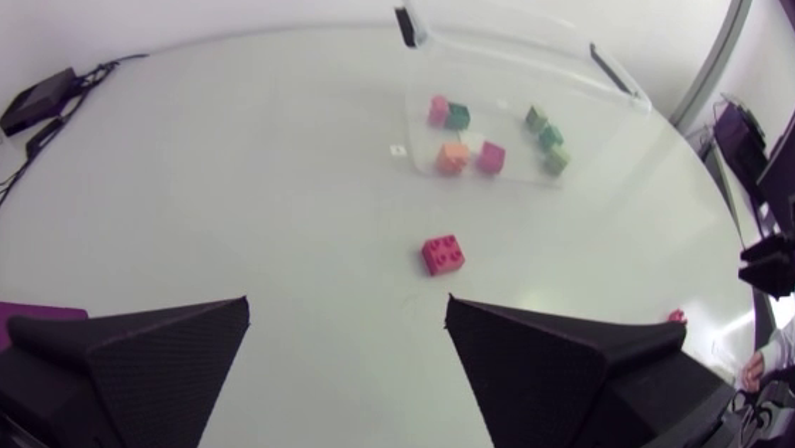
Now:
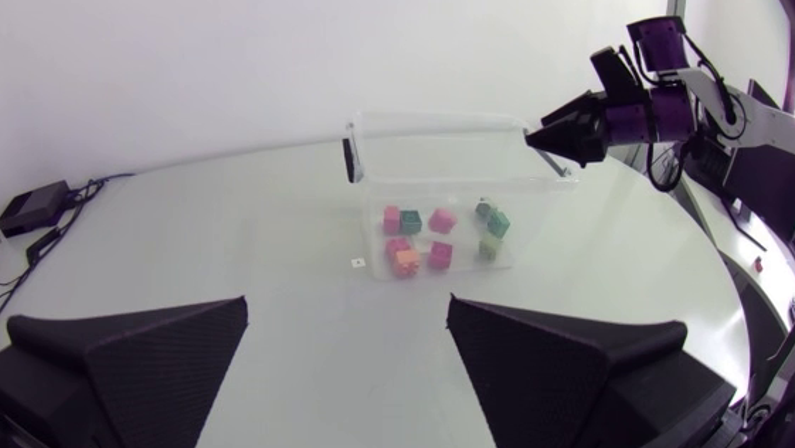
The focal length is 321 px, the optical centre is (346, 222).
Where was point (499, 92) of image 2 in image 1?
[556, 14]
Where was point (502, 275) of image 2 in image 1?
[552, 195]
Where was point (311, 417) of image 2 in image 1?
[329, 328]
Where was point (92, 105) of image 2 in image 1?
out of view
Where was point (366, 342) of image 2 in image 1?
[402, 242]
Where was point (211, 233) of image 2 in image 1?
[230, 109]
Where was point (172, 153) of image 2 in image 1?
[192, 32]
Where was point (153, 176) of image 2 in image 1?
[170, 56]
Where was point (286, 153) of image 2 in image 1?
[321, 35]
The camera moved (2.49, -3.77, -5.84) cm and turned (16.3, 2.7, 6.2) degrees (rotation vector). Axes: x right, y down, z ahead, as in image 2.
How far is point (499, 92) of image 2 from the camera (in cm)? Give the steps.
Match in image 1: (556, 14)
Lens distortion: too large to triangulate
Estimated depth: about 74.8 cm
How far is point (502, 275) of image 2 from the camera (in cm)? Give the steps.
Match in image 1: (552, 195)
Lens distortion: too large to triangulate
Estimated depth: about 43.5 cm
